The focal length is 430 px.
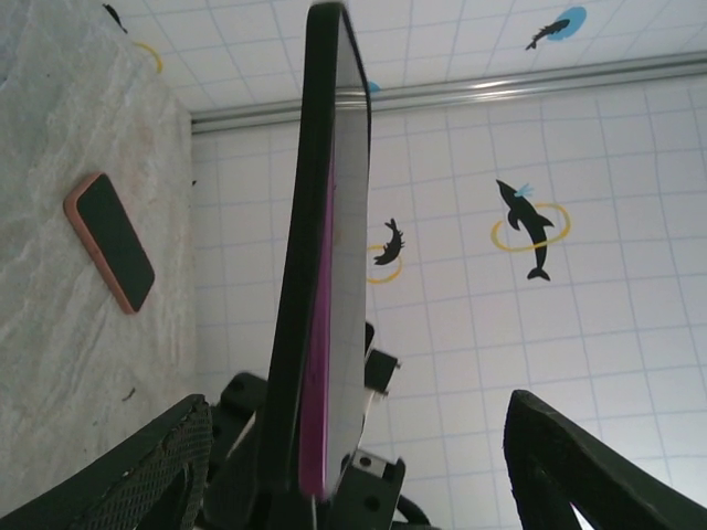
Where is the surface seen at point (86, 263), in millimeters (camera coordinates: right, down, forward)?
(-260, -4, 420)

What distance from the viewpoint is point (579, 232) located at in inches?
28.81

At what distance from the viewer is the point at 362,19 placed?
59.4 centimetres

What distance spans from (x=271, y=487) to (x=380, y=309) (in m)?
0.61

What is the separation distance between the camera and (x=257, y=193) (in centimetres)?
77.3

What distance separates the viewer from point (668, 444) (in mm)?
671

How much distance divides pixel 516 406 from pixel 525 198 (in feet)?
2.38

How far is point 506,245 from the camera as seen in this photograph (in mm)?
735

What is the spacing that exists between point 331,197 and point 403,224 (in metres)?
0.64

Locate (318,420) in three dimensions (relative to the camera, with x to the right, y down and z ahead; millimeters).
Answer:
(-9, 42, 117)

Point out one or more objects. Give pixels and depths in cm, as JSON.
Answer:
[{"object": "salmon-edged phone", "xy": [108, 242], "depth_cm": 44.2}]

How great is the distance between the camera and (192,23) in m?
0.57

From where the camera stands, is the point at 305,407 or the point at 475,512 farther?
the point at 475,512

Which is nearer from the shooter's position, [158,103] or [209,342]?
[158,103]

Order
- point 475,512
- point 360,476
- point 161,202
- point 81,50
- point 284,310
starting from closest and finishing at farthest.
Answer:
point 284,310 → point 360,476 → point 81,50 → point 161,202 → point 475,512

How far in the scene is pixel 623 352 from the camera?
697mm

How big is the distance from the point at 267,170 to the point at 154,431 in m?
0.74

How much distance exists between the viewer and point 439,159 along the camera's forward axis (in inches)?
30.15
